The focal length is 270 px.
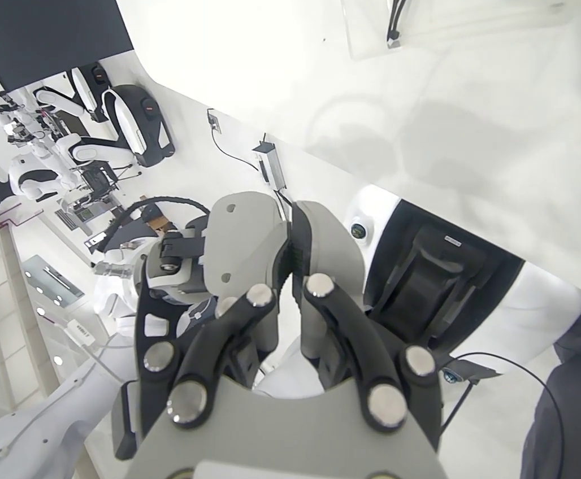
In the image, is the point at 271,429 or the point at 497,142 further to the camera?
the point at 497,142

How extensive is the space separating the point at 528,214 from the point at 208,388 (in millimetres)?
198

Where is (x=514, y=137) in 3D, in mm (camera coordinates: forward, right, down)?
(141, 124, -56)

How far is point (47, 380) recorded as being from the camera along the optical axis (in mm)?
3899

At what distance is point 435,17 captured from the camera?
131mm

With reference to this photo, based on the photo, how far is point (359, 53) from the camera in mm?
171

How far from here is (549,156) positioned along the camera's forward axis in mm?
136

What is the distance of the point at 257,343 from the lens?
0.298ft

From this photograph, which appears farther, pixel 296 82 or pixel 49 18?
pixel 49 18

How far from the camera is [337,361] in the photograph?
0.082m

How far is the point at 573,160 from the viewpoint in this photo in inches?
5.08

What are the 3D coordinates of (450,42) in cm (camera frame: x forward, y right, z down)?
(13.4, 8.7, -10.5)

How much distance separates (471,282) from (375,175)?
637 millimetres

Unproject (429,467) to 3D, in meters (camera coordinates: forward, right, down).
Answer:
(0.052, 0.027, 0.044)

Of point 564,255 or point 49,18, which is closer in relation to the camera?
point 564,255

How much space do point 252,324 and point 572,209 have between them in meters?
0.182

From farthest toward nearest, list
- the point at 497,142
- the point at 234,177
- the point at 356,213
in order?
the point at 234,177, the point at 356,213, the point at 497,142

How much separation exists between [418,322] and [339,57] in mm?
749

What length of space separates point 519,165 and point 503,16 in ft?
0.256

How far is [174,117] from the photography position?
2228 mm

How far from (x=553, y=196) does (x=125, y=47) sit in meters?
1.817

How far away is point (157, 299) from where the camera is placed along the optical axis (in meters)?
0.221

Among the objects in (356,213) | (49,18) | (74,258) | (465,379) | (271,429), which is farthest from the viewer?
(74,258)
